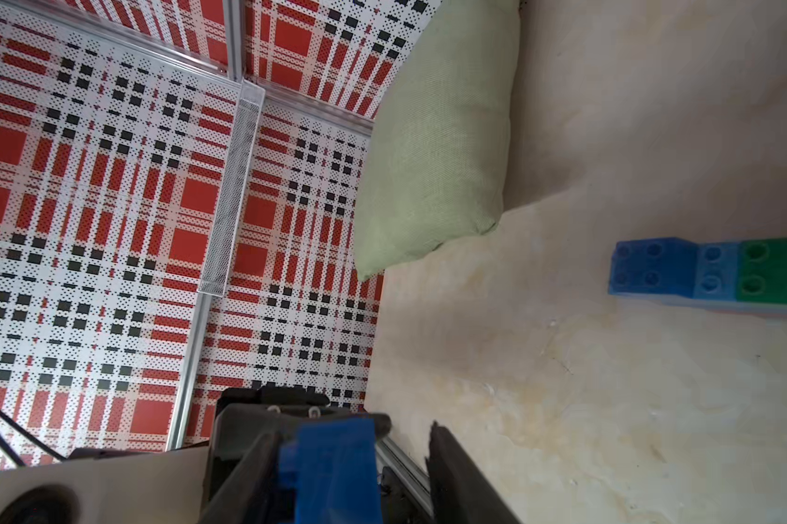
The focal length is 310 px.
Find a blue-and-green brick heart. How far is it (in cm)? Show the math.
Position in the image: (700, 276)
Opposite edges: (701, 244), (701, 304)
Span in the image = 304 − 244 = 60 px
Physical span ≈ 3.3 cm
Distance from the camera = focal length × physical span ÷ span in the image = 310 × 3.3 ÷ 60 = 17.1 cm
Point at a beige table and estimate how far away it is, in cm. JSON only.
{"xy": [579, 413], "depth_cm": 30.5}
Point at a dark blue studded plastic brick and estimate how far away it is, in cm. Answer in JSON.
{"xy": [330, 485], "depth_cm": 7.4}
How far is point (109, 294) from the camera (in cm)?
67.3
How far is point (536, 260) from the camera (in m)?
0.383
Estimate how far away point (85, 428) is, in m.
0.644
